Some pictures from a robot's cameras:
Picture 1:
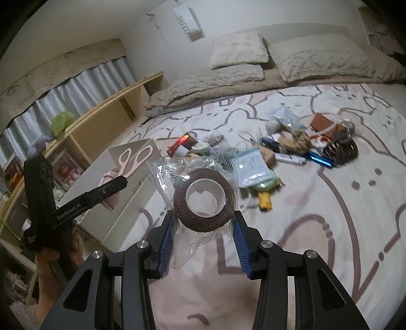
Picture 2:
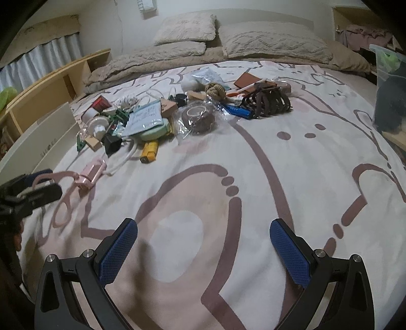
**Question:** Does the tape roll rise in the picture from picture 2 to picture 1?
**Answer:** No

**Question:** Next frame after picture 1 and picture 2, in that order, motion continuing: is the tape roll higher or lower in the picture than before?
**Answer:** Higher

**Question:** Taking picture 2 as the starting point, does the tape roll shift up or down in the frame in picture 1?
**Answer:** Down

